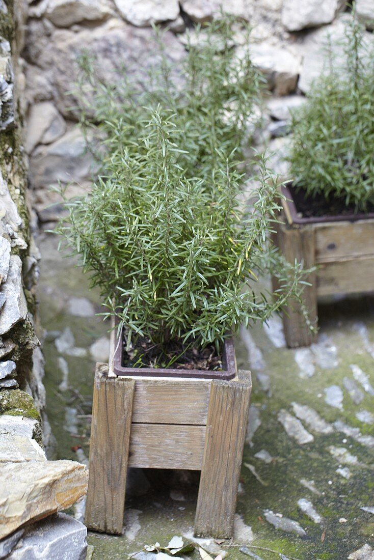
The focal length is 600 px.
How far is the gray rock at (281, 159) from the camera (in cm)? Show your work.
Edge pixels: (284, 136), (279, 177)
Real size ≈ 21.8 cm
Size in the image = √((284 − 279)² + (177 − 136)²) = 41 px
Depth = focal length × real size / size in the image = 600 × 21.8 / 41 = 319.0 cm
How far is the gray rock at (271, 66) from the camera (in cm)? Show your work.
Edge pixels: (261, 43), (294, 93)
Real size ≈ 31.5 cm
Size in the image = √((294 − 261)² + (93 − 43)²) = 60 px
Depth = focal length × real size / size in the image = 600 × 31.5 / 60 = 315.0 cm
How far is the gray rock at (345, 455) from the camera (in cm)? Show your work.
Edge pixels: (330, 446), (354, 465)
Real size ≈ 11.8 cm
Size in the image = √((354 − 330)² + (465 − 446)²) = 31 px
Depth = focal length × real size / size in the image = 600 × 11.8 / 31 = 228.4 cm
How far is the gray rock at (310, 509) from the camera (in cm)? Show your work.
Edge pixels: (300, 498), (319, 523)
Real size ≈ 10.5 cm
Size in the image = √((319 − 300)² + (523 − 498)²) = 31 px
Depth = focal length × real size / size in the image = 600 × 10.5 / 31 = 203.2 cm
